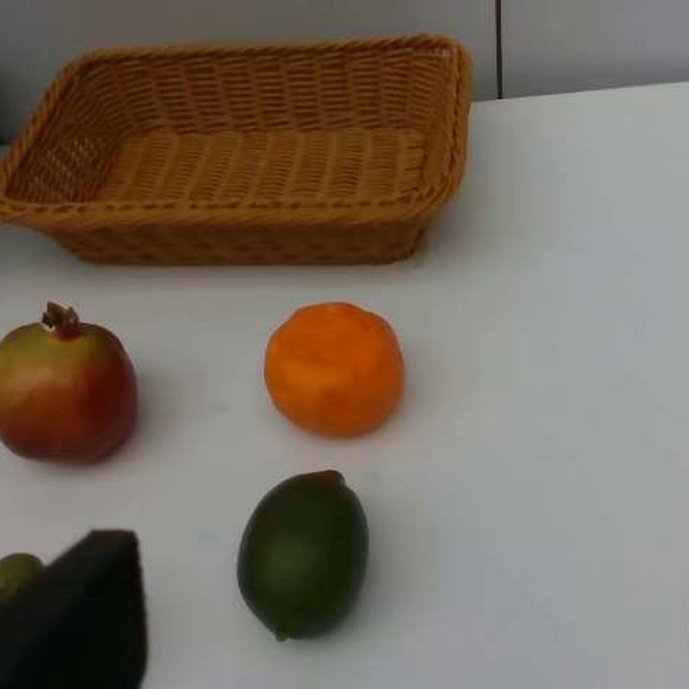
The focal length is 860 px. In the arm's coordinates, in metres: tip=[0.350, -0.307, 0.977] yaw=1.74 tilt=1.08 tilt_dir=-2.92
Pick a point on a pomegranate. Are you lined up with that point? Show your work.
Pomegranate: pixel (59, 376)
Where the gripper would land, going straight down: below the picture
Gap right in the picture ~ -0.188 m
Gap up in the picture ~ 0.208 m
Picture right, in the arm's axes = (cos(yaw), sin(yaw)) = (cos(1.74), sin(1.74)) = (-0.168, 0.986)
Picture up, in the arm's axes = (-sin(yaw), cos(yaw)) = (-0.986, -0.168)
Move = gap right * picture right + gap up * picture up = -0.188 * (-0.168, 0.986) + 0.208 * (-0.986, -0.168) = (-0.174, -0.220) m
Target = tip + move = (0.350, -0.307) + (-0.174, -0.220) = (0.176, -0.527) m
Distance to move = sqrt((-0.174)**2 + (-0.220)**2) = 0.280 m
Lined up (within 0.02 m)? 0.280 >= 0.02, so no
